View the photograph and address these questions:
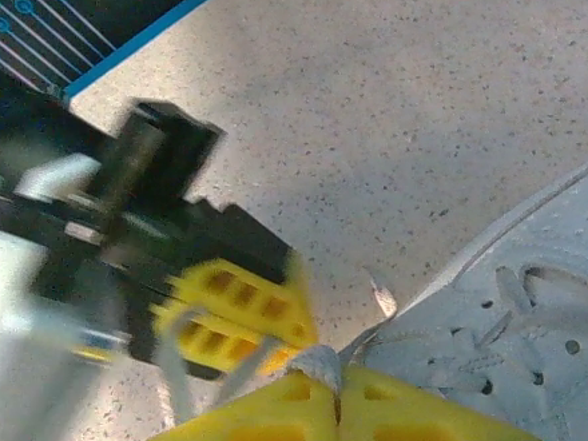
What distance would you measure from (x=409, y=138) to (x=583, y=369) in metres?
0.187

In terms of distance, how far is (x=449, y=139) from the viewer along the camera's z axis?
285 millimetres

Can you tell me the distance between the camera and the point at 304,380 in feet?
0.279

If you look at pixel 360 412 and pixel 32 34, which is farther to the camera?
pixel 32 34

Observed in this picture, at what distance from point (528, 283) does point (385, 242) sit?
12.1cm

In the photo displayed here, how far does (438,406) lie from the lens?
7.4cm

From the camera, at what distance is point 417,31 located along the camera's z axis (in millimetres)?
346

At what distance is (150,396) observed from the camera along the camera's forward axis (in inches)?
12.19

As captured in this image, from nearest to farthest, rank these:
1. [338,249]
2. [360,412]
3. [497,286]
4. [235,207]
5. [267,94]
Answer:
[360,412], [497,286], [235,207], [338,249], [267,94]

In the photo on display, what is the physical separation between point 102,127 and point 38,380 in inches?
17.63

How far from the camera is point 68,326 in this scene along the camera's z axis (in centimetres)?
11.3

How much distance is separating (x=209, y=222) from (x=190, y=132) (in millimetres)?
32

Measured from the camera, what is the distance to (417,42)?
1.117ft

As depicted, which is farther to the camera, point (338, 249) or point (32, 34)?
point (32, 34)

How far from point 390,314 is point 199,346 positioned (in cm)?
10.1

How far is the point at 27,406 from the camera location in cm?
11.8

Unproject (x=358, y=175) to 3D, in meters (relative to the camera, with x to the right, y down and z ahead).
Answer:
(0.039, -0.027, 0.309)

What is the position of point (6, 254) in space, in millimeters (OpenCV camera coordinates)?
(-62, 7, 117)

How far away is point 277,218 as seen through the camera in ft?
1.074

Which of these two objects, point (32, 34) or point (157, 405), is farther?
point (32, 34)

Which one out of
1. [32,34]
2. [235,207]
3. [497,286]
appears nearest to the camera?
[497,286]

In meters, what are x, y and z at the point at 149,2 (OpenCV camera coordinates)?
(-0.168, -0.254, 0.609)

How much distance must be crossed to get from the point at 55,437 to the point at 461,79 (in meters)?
0.271
